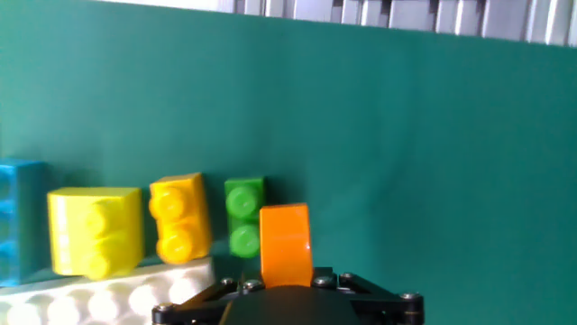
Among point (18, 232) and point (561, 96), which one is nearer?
point (18, 232)

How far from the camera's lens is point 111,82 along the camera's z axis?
336mm

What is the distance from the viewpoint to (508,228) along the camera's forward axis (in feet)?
1.211

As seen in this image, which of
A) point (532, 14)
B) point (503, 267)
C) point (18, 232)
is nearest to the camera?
point (18, 232)

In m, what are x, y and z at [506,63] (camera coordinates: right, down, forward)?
(0.181, -0.088, 0.346)

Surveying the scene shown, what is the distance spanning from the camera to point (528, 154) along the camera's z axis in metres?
0.359

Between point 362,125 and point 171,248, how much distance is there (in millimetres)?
184

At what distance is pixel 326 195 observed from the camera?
357 millimetres

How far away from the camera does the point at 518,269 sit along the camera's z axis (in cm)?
37.6

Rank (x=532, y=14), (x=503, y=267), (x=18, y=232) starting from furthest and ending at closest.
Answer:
(x=503, y=267)
(x=532, y=14)
(x=18, y=232)

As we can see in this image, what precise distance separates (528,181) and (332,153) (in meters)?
0.178

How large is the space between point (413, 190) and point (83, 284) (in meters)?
0.289

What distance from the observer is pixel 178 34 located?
0.332 m

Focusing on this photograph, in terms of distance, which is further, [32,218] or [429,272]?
[429,272]

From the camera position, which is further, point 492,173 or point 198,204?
point 492,173

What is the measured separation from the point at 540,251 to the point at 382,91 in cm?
20.8

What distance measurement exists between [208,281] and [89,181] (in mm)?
132

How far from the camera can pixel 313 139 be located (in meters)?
0.349

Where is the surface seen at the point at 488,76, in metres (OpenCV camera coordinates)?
(0.166, -0.078, 0.347)

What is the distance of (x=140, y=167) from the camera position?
34.7cm

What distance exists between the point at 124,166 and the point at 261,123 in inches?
4.76

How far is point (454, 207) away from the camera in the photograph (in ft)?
1.193

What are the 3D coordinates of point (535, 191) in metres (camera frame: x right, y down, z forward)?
(0.217, 0.021, 0.365)
